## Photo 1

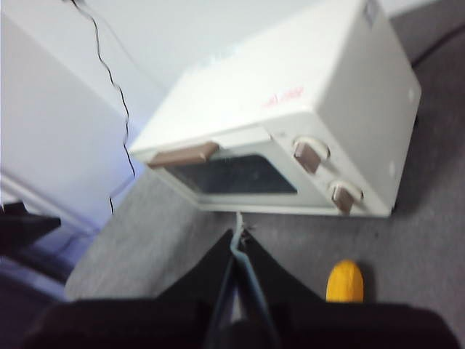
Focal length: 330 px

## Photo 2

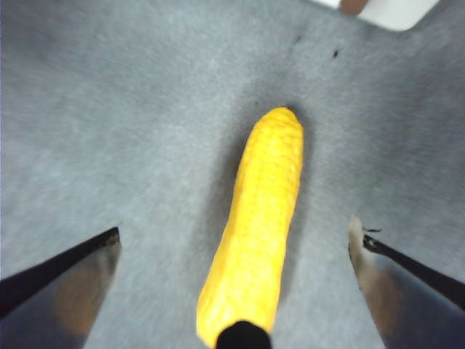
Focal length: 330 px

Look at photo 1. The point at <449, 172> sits 15.1 inches from the camera.
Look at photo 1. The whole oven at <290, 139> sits 12.5 inches from the camera.
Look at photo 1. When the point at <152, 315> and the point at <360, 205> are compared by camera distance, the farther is the point at <360, 205>.
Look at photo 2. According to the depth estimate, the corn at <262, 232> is 6.5 inches from the camera.
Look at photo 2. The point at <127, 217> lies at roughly 8.2 inches from the camera.
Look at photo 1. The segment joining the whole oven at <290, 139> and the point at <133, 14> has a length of 31.5 inches.
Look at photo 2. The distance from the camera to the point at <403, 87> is 7.9 inches.
